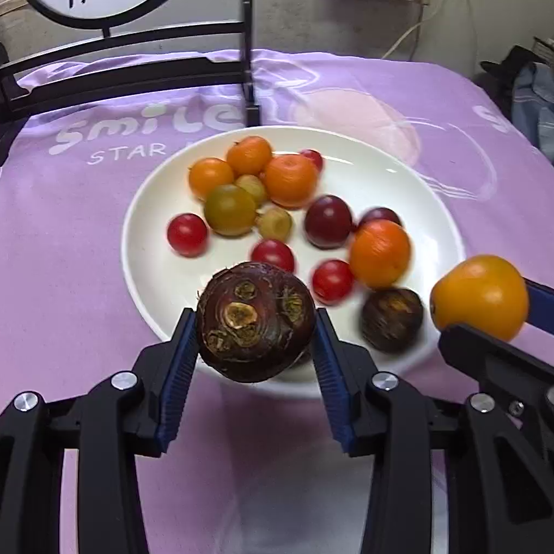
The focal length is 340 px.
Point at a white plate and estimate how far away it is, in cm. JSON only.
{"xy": [165, 281], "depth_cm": 22.9}
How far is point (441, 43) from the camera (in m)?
0.918
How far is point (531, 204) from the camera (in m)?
0.296
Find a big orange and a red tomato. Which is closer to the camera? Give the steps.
Big orange: at (483, 293), depth ≈ 9.4 cm
Red tomato: at (187, 229), depth ≈ 23.3 cm
Depths: 9.4 < 23.3
Closer to the camera: big orange
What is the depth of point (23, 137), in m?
0.377
